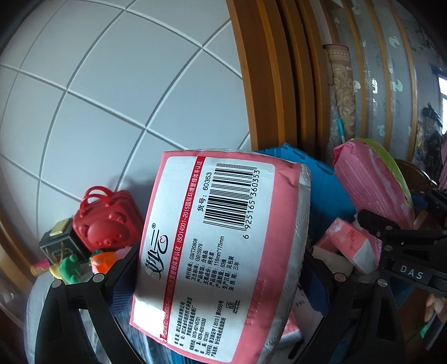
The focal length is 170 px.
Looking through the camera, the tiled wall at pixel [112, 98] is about 0.495 m away.
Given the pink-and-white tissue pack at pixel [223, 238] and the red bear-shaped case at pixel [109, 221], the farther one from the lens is the red bear-shaped case.
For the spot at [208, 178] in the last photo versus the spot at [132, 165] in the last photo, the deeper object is the spot at [132, 165] in the last photo.
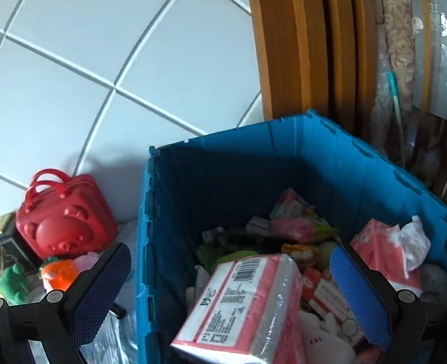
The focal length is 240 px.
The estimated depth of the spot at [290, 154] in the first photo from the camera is 0.526 m.
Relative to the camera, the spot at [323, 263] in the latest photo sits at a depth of 0.428 m.
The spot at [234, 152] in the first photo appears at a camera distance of 0.092 m.
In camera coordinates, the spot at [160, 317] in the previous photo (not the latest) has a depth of 0.072 m.
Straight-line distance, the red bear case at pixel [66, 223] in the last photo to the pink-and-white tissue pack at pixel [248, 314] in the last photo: 0.586 m.
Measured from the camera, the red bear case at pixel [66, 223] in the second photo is 0.553 m away.
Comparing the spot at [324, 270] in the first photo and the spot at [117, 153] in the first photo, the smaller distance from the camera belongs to the spot at [324, 270] in the first photo.
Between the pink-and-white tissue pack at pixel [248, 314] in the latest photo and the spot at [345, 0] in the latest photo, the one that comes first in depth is the pink-and-white tissue pack at pixel [248, 314] in the latest photo.
